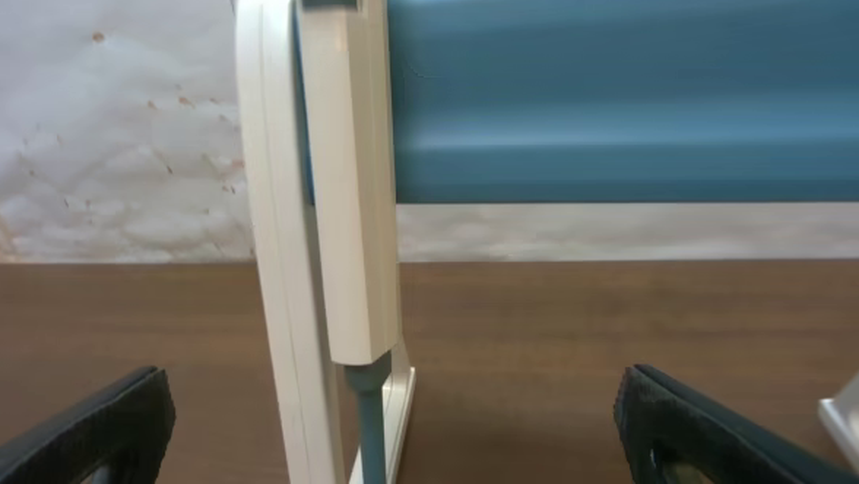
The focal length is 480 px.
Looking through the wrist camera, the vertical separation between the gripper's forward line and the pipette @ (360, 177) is 2.2 centimetres up.
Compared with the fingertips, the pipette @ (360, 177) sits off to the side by 1.0 centimetres to the left.
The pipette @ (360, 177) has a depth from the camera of 13.3 centimetres.
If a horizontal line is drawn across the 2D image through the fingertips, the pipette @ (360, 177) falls above it.
